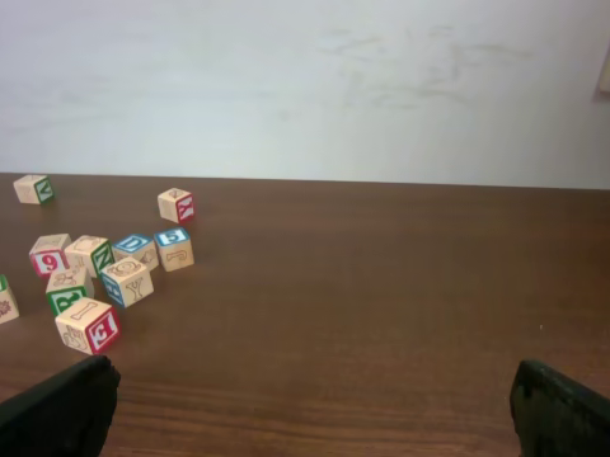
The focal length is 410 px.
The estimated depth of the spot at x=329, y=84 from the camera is 572 millimeters.
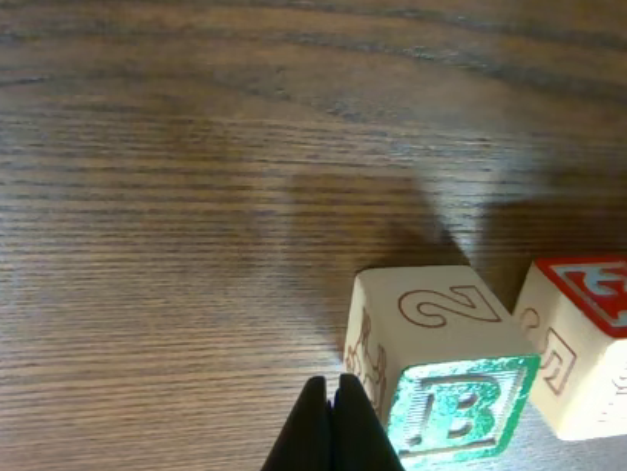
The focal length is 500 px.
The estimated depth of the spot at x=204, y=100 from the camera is 88 millimeters.
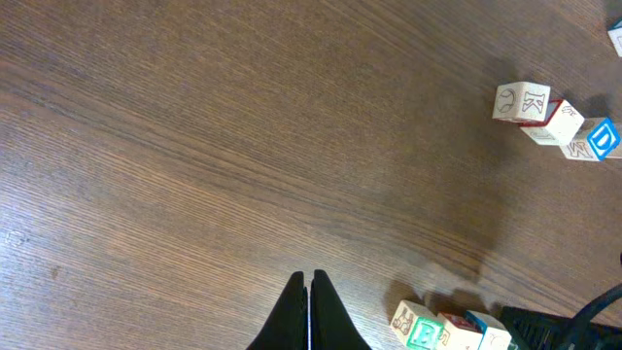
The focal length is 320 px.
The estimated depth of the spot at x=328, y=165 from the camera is 272 millimeters.
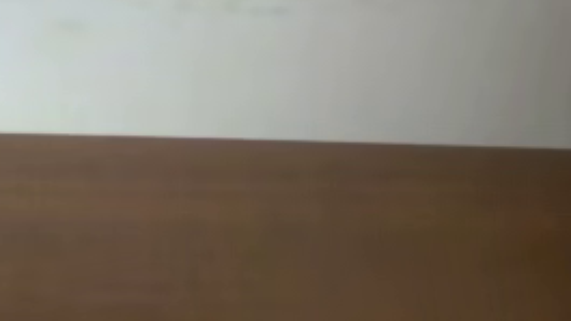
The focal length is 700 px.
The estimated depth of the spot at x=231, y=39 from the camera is 611 millimeters.
